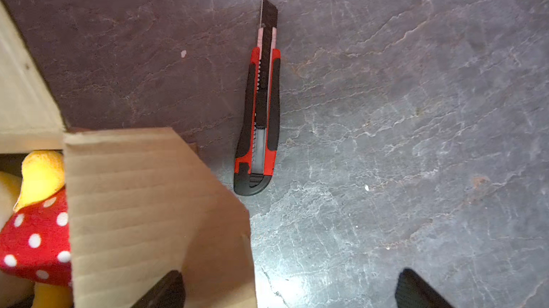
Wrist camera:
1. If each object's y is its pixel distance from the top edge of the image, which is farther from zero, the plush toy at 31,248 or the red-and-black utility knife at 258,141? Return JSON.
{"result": "the plush toy"}
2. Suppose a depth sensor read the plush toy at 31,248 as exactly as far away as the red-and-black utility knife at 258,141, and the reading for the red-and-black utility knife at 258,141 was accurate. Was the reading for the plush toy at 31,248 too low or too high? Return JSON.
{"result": "too high"}
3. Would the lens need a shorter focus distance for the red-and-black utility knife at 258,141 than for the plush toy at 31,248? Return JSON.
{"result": "no"}
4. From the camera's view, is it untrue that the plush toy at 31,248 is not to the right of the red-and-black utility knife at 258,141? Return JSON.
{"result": "no"}
